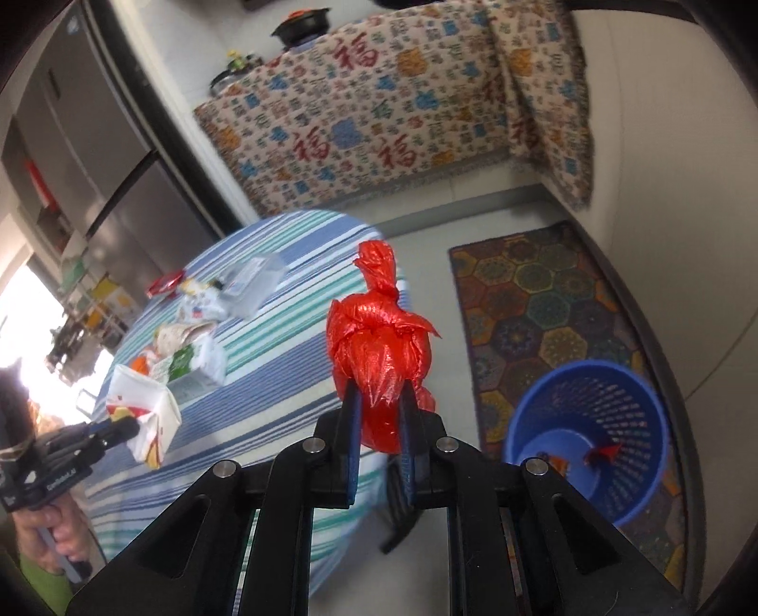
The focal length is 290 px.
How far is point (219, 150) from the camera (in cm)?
76.9
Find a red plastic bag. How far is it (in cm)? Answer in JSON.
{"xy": [377, 345], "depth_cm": 12.1}
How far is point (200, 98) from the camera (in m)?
0.68
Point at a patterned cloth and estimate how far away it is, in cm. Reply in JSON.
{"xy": [411, 90], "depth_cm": 66.0}
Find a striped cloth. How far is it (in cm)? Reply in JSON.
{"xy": [272, 398], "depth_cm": 24.2}
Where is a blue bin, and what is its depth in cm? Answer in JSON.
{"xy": [582, 407], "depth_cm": 41.3}
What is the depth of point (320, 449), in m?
0.08
